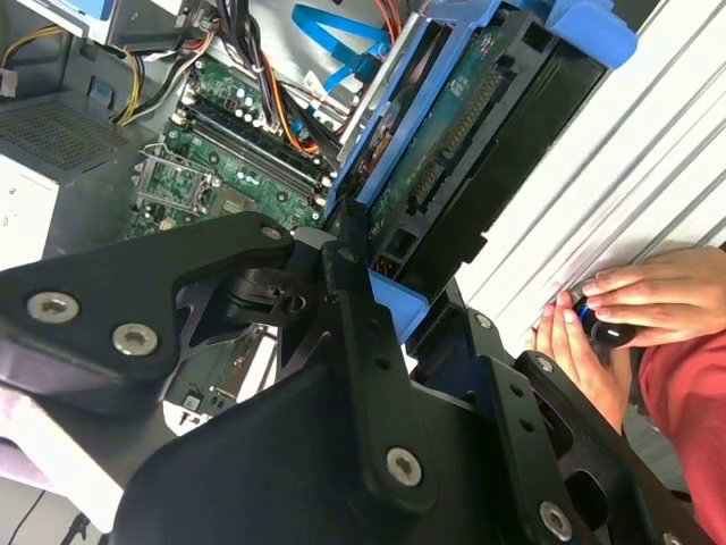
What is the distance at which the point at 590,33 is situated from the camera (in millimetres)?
94

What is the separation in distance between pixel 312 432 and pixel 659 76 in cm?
46.2

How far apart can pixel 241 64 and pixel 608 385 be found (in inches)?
19.60

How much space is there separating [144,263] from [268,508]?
49 millimetres

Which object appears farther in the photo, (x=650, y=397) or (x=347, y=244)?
(x=650, y=397)

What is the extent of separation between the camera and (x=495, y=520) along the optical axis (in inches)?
2.87

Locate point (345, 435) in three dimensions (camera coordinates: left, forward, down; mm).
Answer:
(3, 71, 26)

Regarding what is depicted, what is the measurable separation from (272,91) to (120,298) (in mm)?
316

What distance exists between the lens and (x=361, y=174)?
0.18 m

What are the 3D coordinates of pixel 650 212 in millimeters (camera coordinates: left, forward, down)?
(-293, 452, -57)

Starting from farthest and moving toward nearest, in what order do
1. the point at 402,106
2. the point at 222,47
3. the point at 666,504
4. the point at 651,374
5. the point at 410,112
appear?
the point at 651,374 → the point at 222,47 → the point at 402,106 → the point at 410,112 → the point at 666,504

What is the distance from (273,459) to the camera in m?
0.07

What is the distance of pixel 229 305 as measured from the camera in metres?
0.11

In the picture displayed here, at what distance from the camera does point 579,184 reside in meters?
0.44

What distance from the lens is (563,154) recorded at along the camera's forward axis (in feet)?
1.41

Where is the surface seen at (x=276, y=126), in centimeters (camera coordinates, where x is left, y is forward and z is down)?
(7.5, 39.8, -12.6)

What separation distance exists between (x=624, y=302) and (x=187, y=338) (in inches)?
17.92

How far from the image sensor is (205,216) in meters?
0.47

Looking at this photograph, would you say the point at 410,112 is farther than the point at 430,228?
Yes

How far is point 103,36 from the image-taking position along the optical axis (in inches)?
10.27

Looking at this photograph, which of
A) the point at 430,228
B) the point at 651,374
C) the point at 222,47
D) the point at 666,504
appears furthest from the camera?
the point at 651,374

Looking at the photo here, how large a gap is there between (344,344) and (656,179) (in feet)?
1.53

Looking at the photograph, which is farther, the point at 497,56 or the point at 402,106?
the point at 402,106
